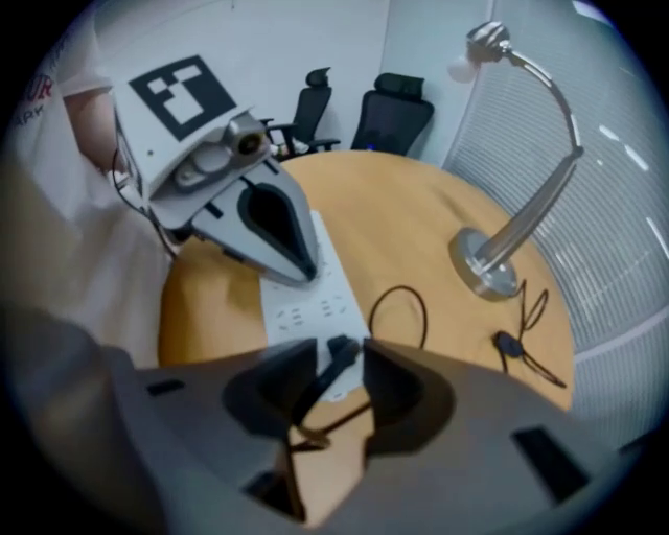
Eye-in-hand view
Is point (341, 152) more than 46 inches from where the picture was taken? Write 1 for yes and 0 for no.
0

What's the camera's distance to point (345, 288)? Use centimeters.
16.2 centimeters.

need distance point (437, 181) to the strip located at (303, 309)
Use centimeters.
56.8 centimeters.

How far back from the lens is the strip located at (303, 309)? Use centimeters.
14.6 centimeters.

